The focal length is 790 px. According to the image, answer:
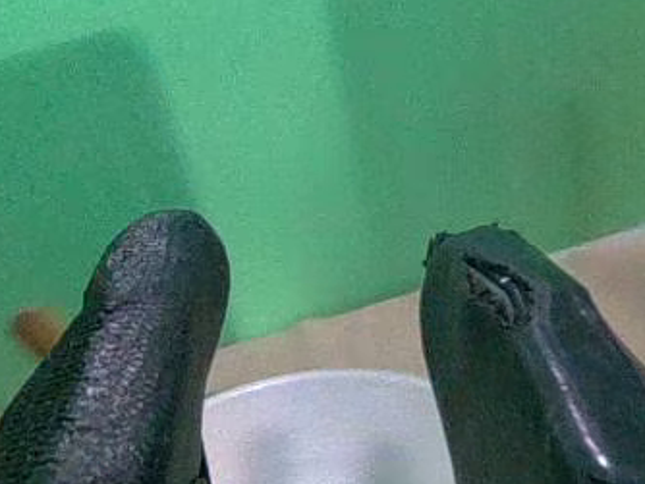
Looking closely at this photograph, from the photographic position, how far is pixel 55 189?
1.171 ft

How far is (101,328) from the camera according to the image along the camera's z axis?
71 millimetres

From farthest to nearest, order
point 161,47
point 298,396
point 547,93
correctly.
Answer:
point 547,93
point 161,47
point 298,396

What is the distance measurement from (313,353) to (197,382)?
0.332 m

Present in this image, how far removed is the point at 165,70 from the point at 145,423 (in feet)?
0.988

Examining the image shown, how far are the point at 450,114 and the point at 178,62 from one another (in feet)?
0.440

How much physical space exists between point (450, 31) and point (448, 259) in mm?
294

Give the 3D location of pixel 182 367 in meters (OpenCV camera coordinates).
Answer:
(-0.012, 0.011, 0.069)

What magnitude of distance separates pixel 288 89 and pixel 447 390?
0.928ft

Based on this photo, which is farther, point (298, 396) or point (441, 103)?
point (441, 103)

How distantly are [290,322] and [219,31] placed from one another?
0.160 m

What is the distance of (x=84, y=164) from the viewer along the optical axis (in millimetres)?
355

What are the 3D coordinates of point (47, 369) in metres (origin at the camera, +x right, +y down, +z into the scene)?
(-0.025, 0.012, 0.070)

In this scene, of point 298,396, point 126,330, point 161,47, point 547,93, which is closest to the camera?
point 126,330

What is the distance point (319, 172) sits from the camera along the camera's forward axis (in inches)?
15.13

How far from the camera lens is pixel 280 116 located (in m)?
0.367

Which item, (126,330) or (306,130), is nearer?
(126,330)

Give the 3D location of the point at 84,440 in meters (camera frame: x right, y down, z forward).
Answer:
(-0.018, 0.015, 0.060)

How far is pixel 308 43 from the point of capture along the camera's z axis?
0.353 metres

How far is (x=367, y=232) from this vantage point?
406mm

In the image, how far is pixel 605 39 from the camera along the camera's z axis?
38.6 cm

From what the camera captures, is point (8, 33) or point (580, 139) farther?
point (580, 139)

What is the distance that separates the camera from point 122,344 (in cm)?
6.8
